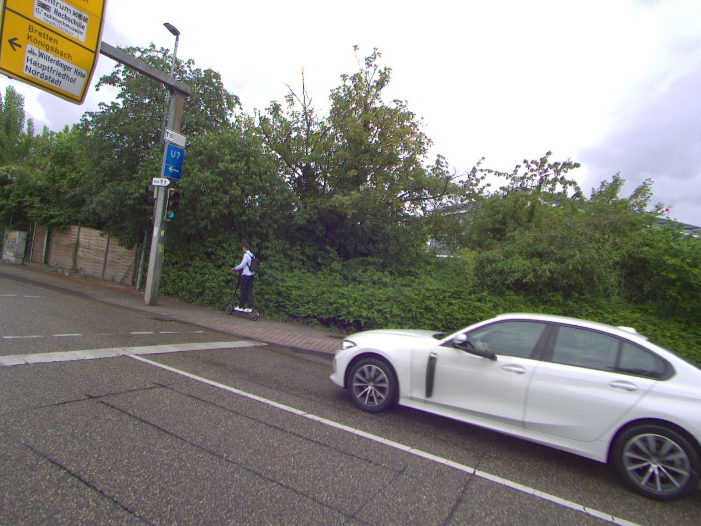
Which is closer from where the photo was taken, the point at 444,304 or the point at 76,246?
the point at 444,304

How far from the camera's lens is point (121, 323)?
29.8 ft

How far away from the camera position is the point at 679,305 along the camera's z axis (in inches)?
472

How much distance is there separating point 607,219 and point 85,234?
18.7 m

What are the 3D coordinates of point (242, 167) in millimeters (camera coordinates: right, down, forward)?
(-2900, -2450, 11540)

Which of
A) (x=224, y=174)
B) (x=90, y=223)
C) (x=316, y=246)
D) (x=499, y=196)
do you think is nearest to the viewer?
(x=224, y=174)

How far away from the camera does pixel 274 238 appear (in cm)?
1346

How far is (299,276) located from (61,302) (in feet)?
20.6

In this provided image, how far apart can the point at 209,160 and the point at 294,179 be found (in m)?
5.33

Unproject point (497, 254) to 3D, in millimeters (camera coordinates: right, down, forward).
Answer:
(4200, -243, 12429)

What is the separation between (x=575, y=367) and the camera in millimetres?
4420

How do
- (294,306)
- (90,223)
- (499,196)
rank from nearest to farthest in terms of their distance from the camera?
(294,306), (499,196), (90,223)

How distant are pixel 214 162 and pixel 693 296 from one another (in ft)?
43.1

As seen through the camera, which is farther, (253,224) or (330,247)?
(330,247)

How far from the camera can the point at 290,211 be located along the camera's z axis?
44.3 ft

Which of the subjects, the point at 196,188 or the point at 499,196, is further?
the point at 499,196

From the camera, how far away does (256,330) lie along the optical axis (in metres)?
10.6

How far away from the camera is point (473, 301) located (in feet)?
38.9

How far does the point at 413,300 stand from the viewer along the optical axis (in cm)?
1194

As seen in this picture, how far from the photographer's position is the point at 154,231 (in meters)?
15.1

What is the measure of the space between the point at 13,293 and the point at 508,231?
14666mm

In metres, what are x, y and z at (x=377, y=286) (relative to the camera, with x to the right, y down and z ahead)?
(0.78, 0.67, 12.59)

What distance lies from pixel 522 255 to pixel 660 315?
3883 millimetres
